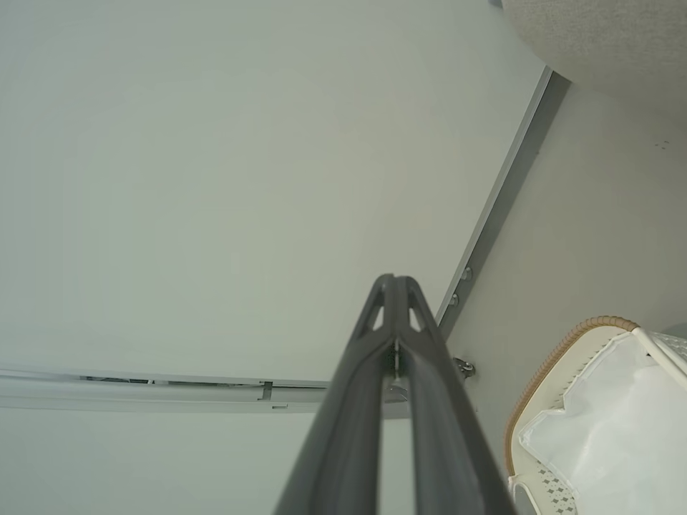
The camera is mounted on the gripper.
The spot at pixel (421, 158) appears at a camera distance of sixty-eight centimetres.
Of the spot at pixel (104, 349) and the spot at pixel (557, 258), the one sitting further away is the spot at pixel (104, 349).
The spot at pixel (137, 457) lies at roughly seventy-two centimetres from the camera.
